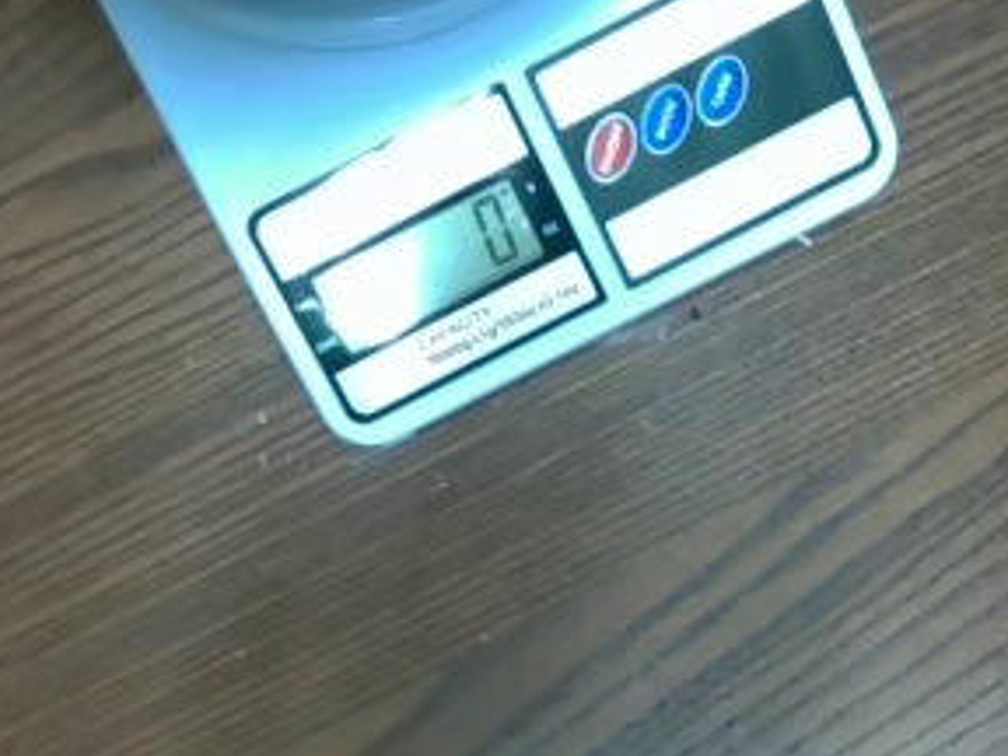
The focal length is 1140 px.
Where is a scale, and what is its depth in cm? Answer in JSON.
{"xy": [519, 110], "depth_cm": 26.2}
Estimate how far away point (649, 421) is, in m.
0.291
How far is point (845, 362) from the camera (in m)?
0.289
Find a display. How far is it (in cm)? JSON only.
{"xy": [400, 281], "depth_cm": 26.9}
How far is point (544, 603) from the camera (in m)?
0.297
